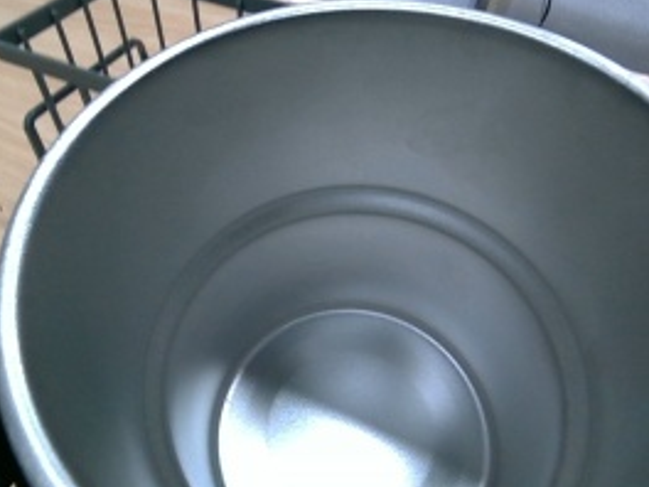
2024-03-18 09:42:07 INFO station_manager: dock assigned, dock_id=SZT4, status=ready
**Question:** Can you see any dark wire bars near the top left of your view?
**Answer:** Yes, there are some.

**Question:** What depth does the camera see the empty steel cup at (401, 274) at?
**Answer:** ~10.8cm

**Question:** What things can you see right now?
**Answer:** I can see the inside of a round grey metal container, part of a dark wire basket or rack, and a light wood-like surface.

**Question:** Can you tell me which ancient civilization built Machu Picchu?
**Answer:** Machu Picchu was built by the Inca in the 15th century.

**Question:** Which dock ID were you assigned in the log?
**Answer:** SZT4

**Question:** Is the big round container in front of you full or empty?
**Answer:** Empty

